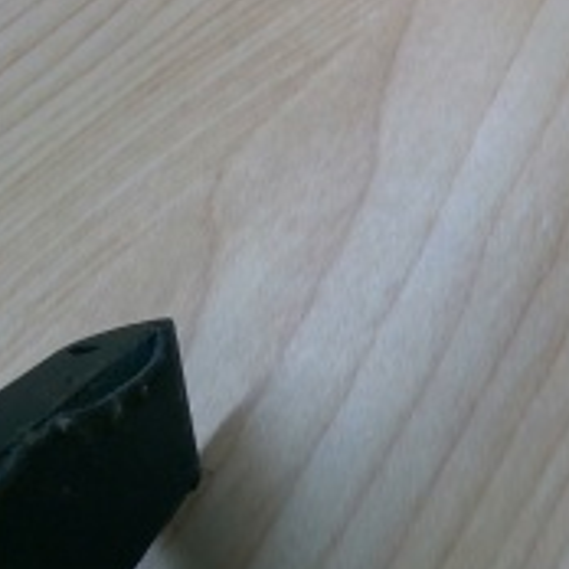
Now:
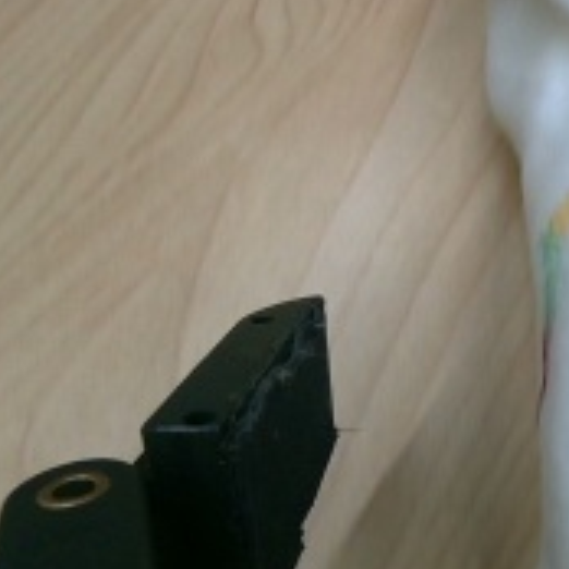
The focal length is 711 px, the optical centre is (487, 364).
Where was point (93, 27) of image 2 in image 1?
out of view
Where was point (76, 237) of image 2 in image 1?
[267, 5]
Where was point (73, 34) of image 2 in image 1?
out of view
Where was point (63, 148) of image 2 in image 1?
out of view
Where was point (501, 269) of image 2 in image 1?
out of view
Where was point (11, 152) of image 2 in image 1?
out of view
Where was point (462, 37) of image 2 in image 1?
out of view
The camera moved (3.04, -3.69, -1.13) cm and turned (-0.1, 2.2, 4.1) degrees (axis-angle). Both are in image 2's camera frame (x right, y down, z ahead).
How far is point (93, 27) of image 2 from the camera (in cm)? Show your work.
In image 1: out of view, so can't triangulate
Depth ≈ 15.7 cm
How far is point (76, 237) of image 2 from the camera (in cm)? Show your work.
In image 1: (267, 5)
Lens distortion: small
With the camera's turn undone = (267, 5) rotated by (0.1, -2.2, -4.1) degrees = (211, 16)
Disparity in y = 16 - 237 = -221 px
Pixels from centre = 16 - 364 = -348 px
Depth = (focal length · move down - pixels from centre · move ahead) / disparity = (711 · (-3.69) - (-348) · (-1.13)) / (-221) = (-2623.59 - 393.24) / (-221) = -3016.83 / (-221) = 13.7 cm
